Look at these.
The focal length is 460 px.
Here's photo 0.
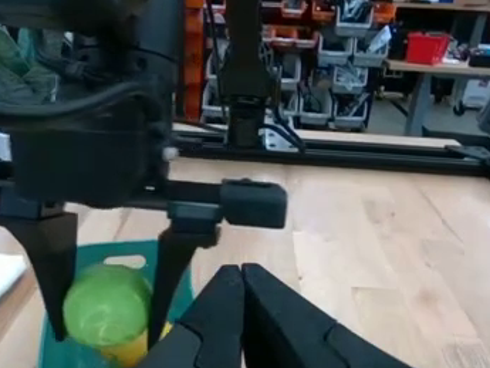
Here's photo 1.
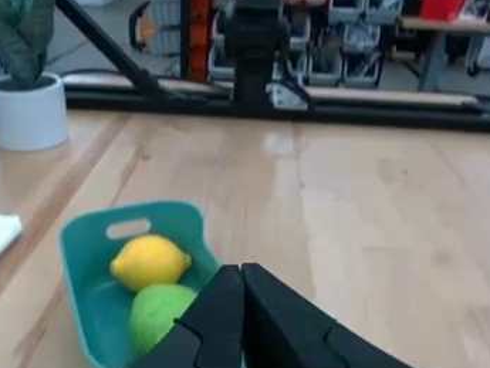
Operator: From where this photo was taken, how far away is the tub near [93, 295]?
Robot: 33.6 cm
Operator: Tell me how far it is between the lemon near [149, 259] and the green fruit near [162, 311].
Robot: 5.4 cm
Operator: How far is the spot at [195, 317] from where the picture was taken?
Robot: 7.4 cm
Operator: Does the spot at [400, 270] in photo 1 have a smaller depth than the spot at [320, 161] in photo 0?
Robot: yep
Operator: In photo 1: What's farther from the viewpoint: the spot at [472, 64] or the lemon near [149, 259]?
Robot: the spot at [472, 64]
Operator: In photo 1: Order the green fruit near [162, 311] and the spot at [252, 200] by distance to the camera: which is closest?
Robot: the green fruit near [162, 311]
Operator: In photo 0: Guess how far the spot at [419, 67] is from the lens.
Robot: 230.2 cm
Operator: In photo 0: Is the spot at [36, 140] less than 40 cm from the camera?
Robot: yep
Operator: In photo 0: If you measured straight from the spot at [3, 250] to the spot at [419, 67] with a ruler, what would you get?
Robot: 222.6 cm
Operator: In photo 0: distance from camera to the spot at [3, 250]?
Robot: 44.7 cm
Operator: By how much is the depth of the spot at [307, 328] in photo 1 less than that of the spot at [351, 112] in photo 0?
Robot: 234.1 cm
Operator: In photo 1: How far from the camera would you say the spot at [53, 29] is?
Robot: 54.1 cm
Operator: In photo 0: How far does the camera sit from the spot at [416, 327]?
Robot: 39.6 cm
